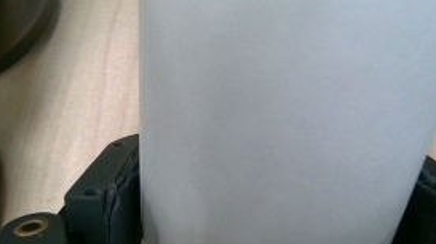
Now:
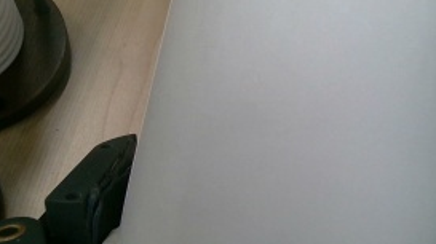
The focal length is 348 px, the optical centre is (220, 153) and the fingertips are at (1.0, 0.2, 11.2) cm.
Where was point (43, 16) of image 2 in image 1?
out of view
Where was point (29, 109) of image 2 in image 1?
[17, 53]
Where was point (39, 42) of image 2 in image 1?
out of view
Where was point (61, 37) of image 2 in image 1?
out of view
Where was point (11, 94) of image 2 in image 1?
out of view
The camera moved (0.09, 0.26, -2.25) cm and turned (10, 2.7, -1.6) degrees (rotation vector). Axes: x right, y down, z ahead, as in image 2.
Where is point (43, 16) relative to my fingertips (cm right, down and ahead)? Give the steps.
In image 1: out of view, so can't triangulate
Depth by eye ≈ 19.6 cm
Right of the camera ≈ -10.1 cm
Down from the camera ≈ -7.8 cm
From the fingertips = (right, down, depth) - fingertips = (-10.1, -7.8, 19.6) - (1.0, 0.2, 11.2) = (-11.1, -8.0, 8.4) cm
If I closed now, would that point be between the fingertips? no
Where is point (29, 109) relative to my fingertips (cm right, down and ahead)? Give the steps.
In image 1: (17, 53)
Lens distortion: small
Without the rotation = (17, 53) rotated by (-10, -2.7, 1.6) degrees = (4, 109)
Disparity in x = 4 - 29 = -25 px
Pixels from centre = 4 - 220 = -216 px
Depth = (focal length · move right - pixels from centre · move ahead) / disparity = (348 · 0.09 - (-216) · (-2.25)) / (-25) = (31.32 - 486) / (-25) = -454.68 / (-25) = 18.2 cm
Right of the camera = (x - centre x) · depth / focal length = (29 - 220) · 18.2 / 348 = -10.0 cm
Down from the camera = (y - centre y) · depth / focal length = (109 - 153) · 18.2 / 348 = -2.3 cm
From the fingertips = (right, down, depth) - fingertips = (-10.0, -2.3, 18.2) - (1.0, 0.2, 11.2) = (-11.0, -2.5, 7.0) cm
If I closed now, would that point be between the fingertips? no
